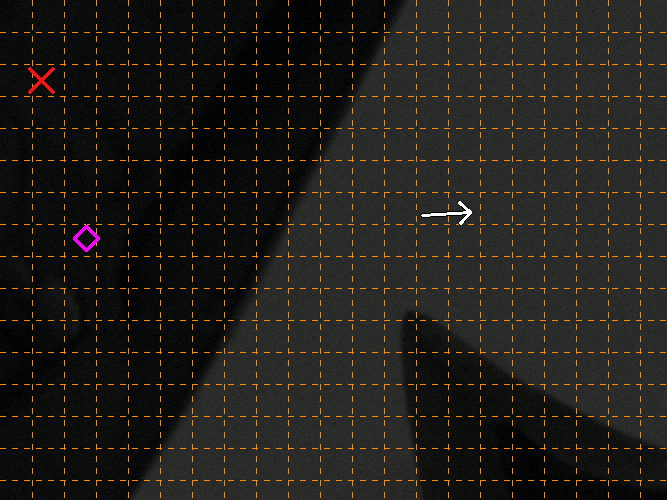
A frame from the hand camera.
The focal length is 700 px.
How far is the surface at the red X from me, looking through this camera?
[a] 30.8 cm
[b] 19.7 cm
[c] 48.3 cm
b
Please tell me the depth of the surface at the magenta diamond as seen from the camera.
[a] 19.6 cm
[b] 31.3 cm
a
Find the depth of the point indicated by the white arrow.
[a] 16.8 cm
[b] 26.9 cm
a
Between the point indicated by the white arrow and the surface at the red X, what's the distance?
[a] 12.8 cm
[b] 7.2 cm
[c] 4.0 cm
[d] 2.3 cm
a
